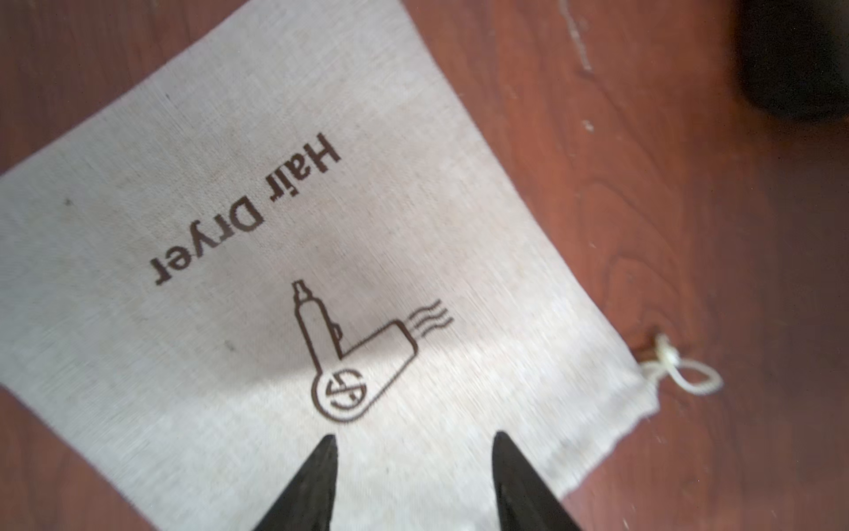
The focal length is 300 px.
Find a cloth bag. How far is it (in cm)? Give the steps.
Position in the image: (275, 207)
Edge pixels: (117, 491), (498, 164)
Size in pixels = √((498 − 117)² + (491 − 164)²) = 502 px
Physical size ≈ 21.7 cm
Depth = focal length × physical size / size in pixels = 300 × 21.7 / 502 = 13.0 cm
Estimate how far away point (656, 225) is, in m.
0.157
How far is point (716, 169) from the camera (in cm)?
16.1
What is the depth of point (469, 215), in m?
0.142
